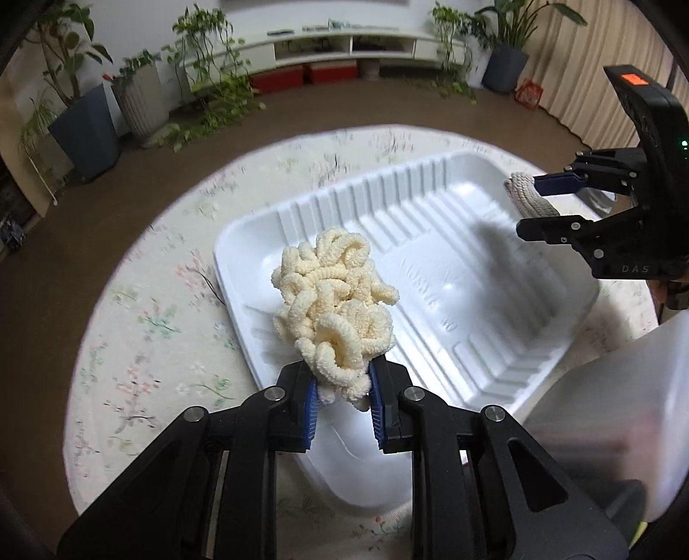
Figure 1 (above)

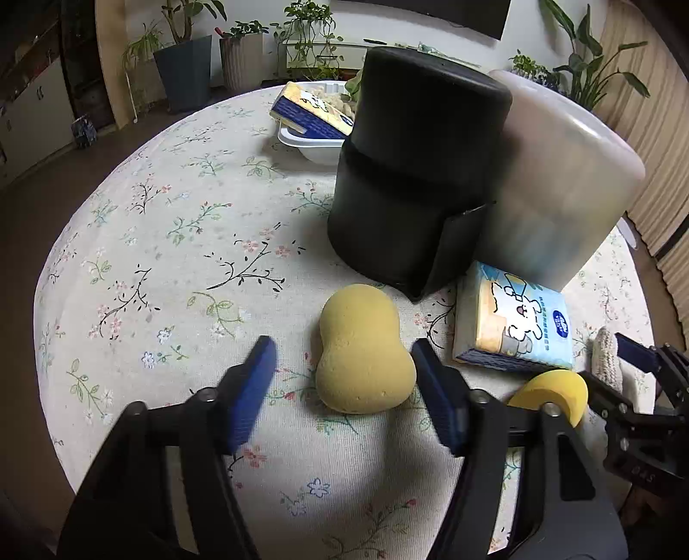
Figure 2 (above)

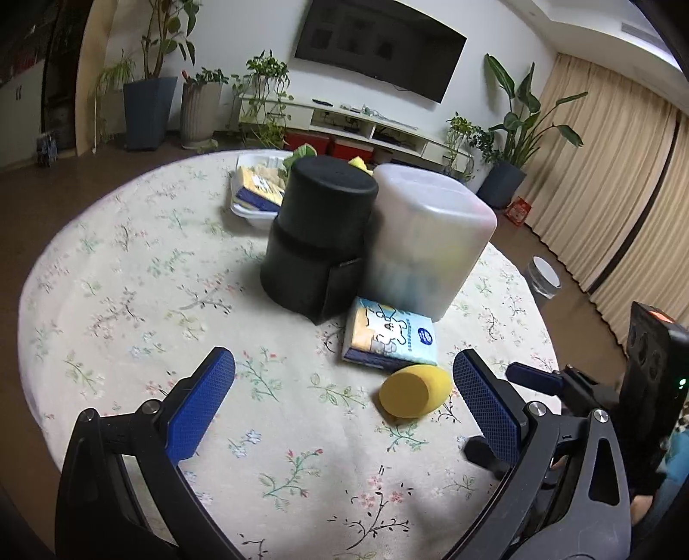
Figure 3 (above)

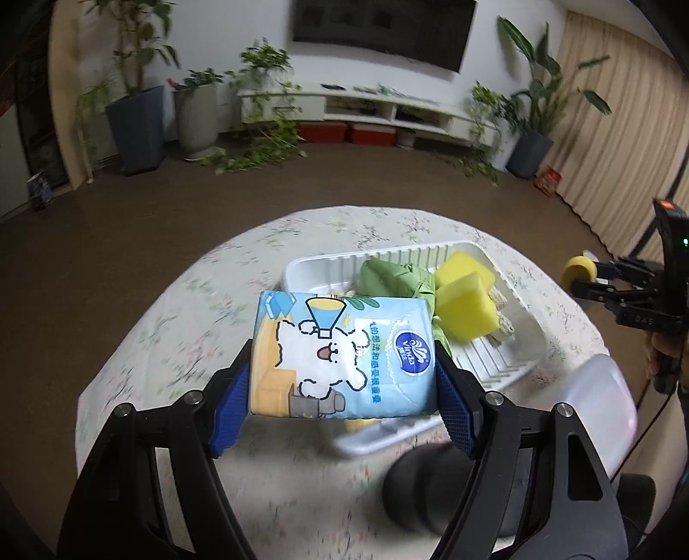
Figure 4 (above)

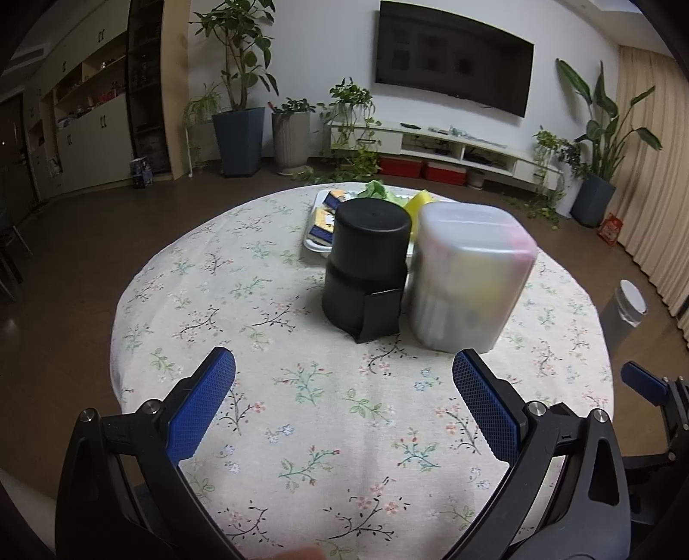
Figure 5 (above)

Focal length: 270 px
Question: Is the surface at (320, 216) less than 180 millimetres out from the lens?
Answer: No.

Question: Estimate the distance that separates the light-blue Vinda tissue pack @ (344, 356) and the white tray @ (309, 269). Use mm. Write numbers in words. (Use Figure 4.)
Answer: One hundred eighty-seven millimetres.

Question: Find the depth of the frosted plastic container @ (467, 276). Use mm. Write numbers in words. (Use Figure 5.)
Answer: One hundred ninety millimetres.

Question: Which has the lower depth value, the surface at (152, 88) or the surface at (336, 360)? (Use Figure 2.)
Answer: The surface at (336, 360).

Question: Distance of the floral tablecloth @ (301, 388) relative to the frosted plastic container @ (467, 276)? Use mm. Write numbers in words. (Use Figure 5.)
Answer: One hundred sixty-four millimetres.

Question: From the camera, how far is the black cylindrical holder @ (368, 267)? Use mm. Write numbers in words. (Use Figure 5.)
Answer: Two hundred seventeen millimetres.

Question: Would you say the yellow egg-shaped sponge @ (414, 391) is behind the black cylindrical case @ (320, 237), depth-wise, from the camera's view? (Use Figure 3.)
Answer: No.

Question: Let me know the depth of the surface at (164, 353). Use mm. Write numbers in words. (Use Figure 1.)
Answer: One hundred forty-seven millimetres.

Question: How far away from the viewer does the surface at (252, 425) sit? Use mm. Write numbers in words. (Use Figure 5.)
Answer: One hundred eighty millimetres.

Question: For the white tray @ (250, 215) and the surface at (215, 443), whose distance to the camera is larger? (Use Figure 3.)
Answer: The white tray @ (250, 215).

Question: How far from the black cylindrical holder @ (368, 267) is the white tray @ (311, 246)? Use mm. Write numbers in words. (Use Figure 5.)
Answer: One hundred twenty-three millimetres.

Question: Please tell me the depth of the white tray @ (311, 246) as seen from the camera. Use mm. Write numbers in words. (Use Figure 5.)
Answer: Three hundred twenty-one millimetres.

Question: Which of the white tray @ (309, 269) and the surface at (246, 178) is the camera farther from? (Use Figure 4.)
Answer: The surface at (246, 178).

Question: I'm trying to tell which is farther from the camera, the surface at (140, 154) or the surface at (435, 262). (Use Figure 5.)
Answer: The surface at (140, 154).

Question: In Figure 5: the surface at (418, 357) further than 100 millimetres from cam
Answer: Yes.

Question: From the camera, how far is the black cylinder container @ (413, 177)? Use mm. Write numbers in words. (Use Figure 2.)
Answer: One hundred two millimetres.

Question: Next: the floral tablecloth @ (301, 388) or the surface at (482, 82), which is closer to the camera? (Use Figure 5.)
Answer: The floral tablecloth @ (301, 388).

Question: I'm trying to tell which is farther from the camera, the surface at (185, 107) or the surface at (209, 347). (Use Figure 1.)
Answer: The surface at (185, 107).

